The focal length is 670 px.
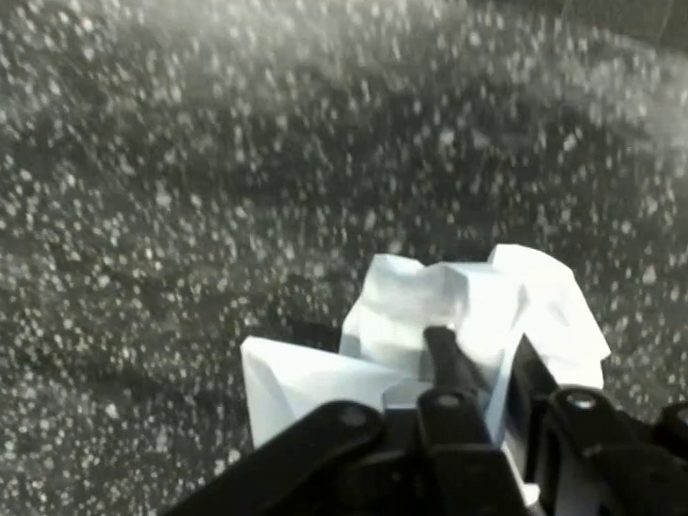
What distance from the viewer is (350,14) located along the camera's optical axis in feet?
0.546

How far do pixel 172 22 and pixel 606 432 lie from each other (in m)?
0.138

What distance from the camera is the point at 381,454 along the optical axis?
117mm

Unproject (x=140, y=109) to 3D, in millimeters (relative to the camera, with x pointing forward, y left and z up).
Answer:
(178, 54, 39)

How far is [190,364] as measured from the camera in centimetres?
20.0

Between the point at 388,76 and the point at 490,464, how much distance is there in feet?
0.346

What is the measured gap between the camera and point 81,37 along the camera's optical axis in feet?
0.569

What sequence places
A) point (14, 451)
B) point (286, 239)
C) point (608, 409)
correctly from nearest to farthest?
point (608, 409) → point (286, 239) → point (14, 451)

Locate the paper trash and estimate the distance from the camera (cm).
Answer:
[407,299], 17.1 cm

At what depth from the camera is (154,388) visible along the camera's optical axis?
0.203 metres

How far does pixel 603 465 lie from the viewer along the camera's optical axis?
9.9cm

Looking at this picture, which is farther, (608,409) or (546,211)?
(546,211)

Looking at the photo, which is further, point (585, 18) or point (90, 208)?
point (90, 208)

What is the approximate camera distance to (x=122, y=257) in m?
0.191

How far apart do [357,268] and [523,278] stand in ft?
0.156

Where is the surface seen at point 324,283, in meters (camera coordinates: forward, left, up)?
(0.189, 0.006, -0.007)

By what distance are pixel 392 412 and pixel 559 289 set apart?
0.058 m

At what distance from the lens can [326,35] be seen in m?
0.168
